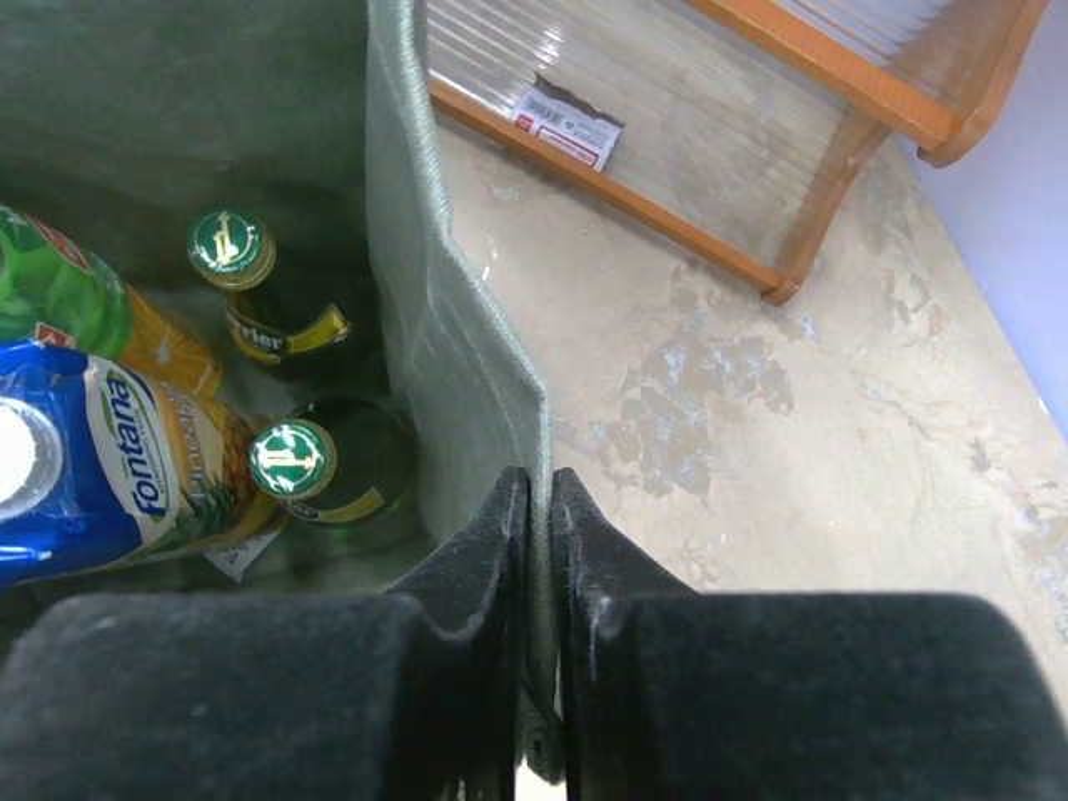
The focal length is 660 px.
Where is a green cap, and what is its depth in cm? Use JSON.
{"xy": [294, 451], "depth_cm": 22.4}
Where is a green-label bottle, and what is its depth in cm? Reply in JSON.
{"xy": [302, 312], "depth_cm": 28.9}
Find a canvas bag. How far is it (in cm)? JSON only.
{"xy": [151, 112], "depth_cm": 22.3}
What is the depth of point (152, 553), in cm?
22.9
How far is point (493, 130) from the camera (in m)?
0.420
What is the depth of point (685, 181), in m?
0.460
